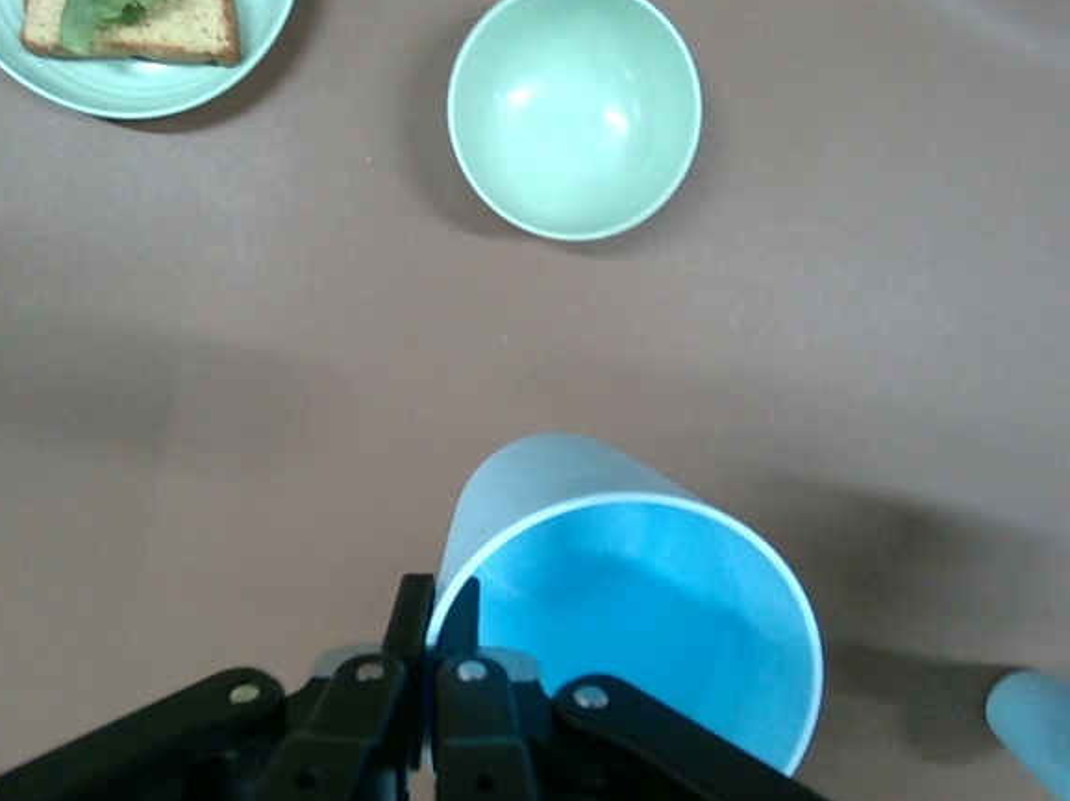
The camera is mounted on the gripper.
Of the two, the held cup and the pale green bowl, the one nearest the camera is the held cup.
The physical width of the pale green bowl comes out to 14 cm.
